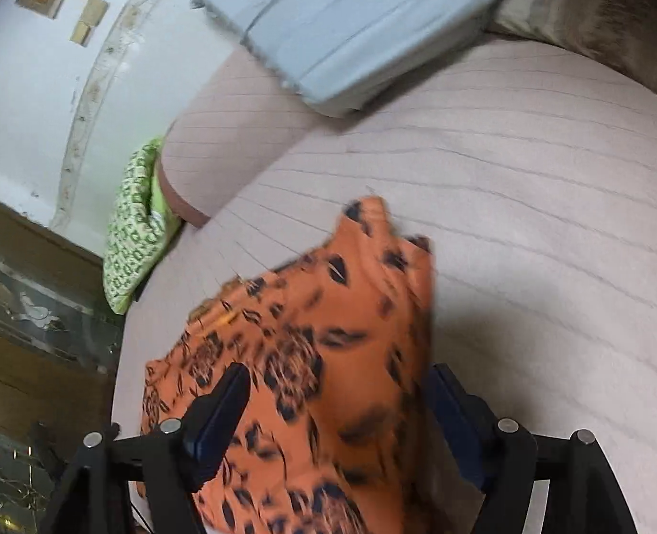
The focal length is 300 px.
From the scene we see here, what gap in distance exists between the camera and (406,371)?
154 millimetres

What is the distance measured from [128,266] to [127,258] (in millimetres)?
27

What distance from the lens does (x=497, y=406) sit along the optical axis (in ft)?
0.427

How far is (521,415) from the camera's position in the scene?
11.8cm

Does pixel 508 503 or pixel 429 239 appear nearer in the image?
pixel 508 503

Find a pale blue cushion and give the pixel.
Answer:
(344, 21)

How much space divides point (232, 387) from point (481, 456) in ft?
0.265

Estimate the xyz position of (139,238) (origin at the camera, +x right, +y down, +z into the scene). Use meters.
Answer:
(-0.526, -0.085, 0.699)

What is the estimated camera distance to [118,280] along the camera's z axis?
0.782 meters

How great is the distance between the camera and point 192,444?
62mm

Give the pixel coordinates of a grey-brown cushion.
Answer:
(617, 11)

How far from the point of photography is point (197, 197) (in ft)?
2.093

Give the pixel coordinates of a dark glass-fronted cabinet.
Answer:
(9, 308)

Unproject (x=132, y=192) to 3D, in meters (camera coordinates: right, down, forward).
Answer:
(-0.537, -0.210, 0.666)

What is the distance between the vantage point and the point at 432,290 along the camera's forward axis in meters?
0.189

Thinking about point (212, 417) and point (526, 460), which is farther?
point (212, 417)

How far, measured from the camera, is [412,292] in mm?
181

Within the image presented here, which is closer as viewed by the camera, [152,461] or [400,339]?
[152,461]

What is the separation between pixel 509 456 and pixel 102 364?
5.121ft

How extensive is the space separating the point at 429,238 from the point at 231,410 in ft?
0.584
